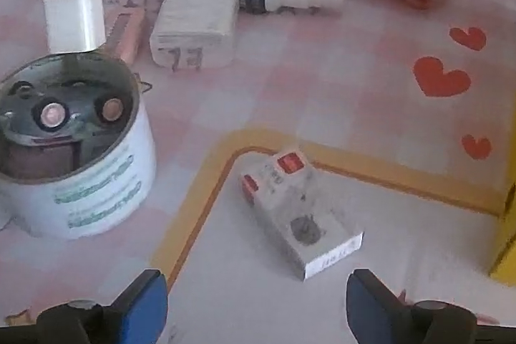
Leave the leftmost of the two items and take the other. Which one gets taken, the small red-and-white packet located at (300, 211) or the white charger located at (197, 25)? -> the small red-and-white packet
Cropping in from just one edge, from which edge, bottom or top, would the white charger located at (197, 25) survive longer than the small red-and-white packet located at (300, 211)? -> bottom
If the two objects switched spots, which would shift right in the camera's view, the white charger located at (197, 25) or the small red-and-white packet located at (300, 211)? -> the white charger
